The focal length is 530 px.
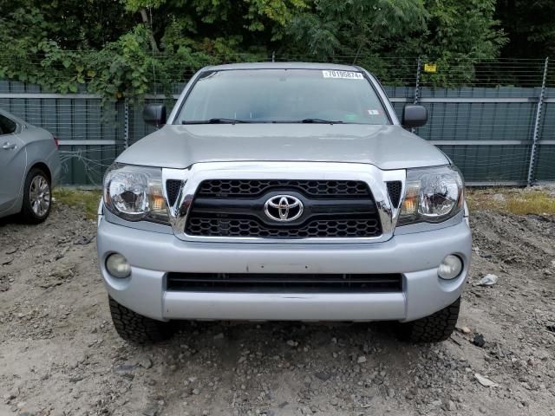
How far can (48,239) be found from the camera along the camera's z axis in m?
5.63

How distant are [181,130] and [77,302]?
1604mm

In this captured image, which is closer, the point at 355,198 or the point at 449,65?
the point at 355,198

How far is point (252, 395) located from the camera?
2.81 meters

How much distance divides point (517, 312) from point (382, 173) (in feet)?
6.81

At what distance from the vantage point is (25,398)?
9.25ft

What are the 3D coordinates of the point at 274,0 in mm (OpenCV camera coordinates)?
(-57, -3881, 9914)

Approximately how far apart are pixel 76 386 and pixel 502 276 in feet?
11.7

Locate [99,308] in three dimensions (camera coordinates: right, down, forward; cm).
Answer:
(-130, 74, 388)

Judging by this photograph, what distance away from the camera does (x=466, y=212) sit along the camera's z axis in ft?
9.33

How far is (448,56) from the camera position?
1126 centimetres

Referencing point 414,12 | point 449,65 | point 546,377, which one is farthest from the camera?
point 449,65

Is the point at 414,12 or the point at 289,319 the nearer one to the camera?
the point at 289,319

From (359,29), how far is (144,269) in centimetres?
873

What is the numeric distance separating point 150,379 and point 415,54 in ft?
33.9

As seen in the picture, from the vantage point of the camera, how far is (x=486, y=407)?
273 cm

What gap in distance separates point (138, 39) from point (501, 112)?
6.85 meters

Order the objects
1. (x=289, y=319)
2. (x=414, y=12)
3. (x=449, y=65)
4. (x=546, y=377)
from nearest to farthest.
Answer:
(x=289, y=319), (x=546, y=377), (x=414, y=12), (x=449, y=65)

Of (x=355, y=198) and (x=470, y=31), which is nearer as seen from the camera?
(x=355, y=198)

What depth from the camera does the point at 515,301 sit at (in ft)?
13.6

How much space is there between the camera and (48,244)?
5.46m

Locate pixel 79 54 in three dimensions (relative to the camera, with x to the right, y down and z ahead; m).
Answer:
(-3.45, -2.68, 9.25)

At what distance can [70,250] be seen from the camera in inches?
205
